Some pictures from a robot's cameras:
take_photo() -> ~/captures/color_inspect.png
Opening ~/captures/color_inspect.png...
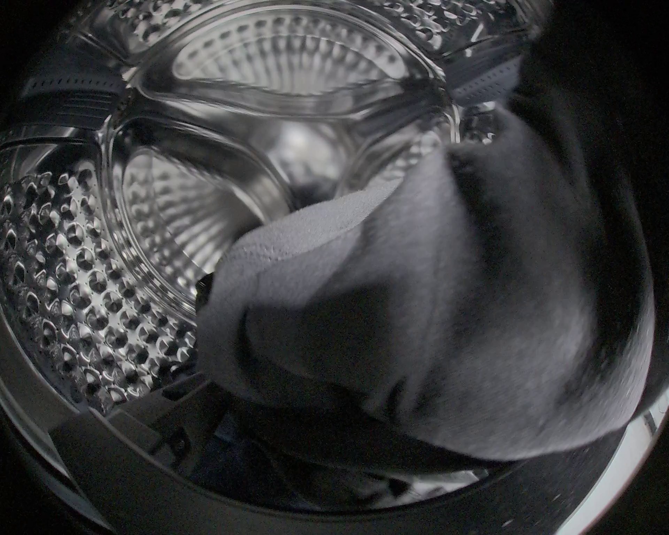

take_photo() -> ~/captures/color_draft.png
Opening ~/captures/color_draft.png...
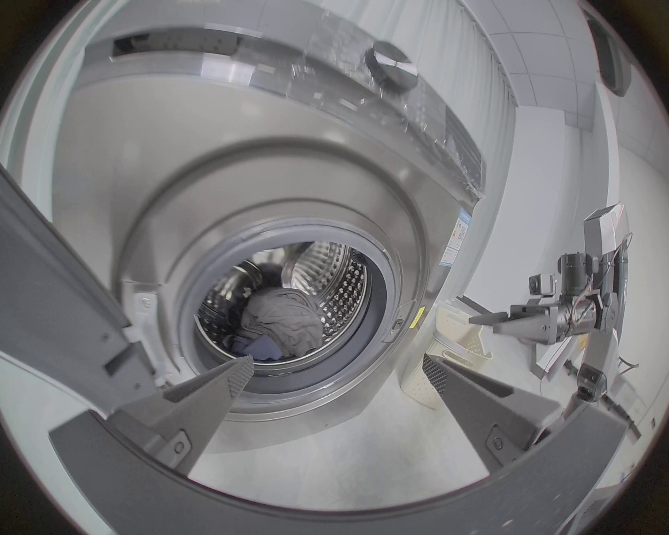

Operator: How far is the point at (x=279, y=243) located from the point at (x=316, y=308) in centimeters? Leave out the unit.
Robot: 29.5
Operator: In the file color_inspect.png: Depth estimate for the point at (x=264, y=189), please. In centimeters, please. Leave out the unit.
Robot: 15.6
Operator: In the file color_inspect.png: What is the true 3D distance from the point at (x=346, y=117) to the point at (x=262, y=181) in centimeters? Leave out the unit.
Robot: 10.5
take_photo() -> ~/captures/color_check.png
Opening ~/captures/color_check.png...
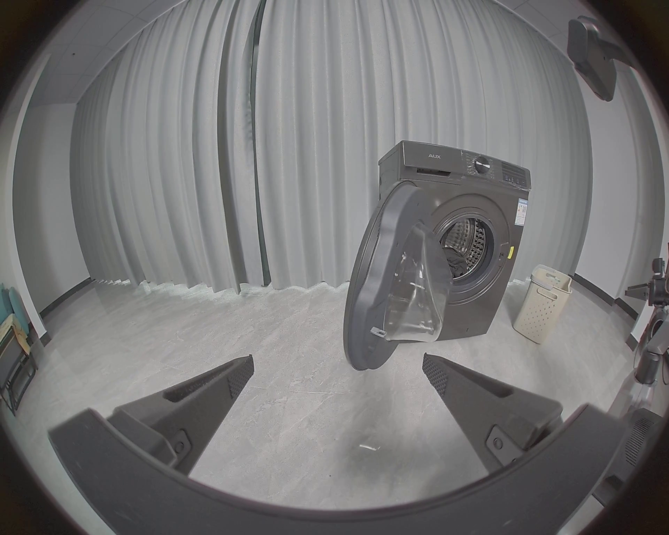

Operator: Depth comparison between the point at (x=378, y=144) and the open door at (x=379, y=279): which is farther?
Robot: point at (x=378, y=144)
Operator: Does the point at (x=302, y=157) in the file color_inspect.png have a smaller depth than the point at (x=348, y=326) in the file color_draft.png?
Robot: yep
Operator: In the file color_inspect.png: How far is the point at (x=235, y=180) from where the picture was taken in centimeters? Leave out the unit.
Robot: 15.0
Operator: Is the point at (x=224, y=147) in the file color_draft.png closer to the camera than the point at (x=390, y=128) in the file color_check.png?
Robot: yep
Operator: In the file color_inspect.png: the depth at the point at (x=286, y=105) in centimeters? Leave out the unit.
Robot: 13.3
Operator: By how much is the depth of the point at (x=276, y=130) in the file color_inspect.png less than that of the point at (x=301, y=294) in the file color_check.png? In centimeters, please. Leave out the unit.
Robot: 111.5
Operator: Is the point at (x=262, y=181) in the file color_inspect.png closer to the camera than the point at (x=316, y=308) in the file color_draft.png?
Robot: yep
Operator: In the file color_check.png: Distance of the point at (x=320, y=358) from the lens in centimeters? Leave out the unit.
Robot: 74.6
